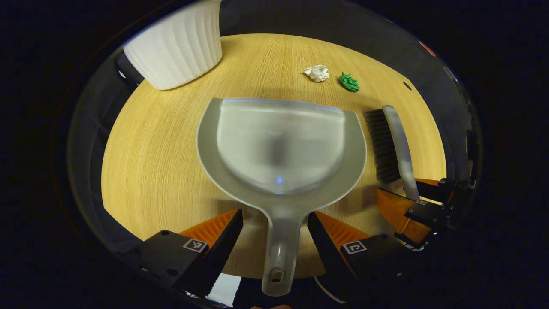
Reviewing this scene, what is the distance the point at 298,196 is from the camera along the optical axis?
0.150 m

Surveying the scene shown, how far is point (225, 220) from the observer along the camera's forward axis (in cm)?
11.3

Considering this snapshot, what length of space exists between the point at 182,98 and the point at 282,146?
0.212 meters

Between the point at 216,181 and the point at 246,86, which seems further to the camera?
the point at 246,86

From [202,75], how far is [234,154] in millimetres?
220

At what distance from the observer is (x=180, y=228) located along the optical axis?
0.446 ft

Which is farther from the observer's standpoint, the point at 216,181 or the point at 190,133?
the point at 190,133

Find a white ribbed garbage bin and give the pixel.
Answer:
[179, 42]

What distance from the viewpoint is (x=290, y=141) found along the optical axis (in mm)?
177

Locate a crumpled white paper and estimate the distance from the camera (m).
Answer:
[316,72], 0.195 m

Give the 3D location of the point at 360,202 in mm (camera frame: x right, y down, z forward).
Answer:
(127, 77, 163)

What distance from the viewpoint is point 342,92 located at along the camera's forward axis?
0.220m

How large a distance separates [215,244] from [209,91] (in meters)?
0.250

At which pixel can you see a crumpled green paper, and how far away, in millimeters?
[349, 81], 203 millimeters

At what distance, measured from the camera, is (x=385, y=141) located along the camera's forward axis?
0.617 ft

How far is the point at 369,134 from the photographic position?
0.652 feet

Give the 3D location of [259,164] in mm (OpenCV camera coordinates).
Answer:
(-17, 10, 168)

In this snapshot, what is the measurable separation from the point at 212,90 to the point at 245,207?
0.220 metres

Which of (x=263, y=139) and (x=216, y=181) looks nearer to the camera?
(x=216, y=181)

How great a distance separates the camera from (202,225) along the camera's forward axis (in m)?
0.096

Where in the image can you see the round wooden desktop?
[149,163]

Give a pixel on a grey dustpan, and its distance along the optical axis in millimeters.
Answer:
(281, 146), 175 millimeters
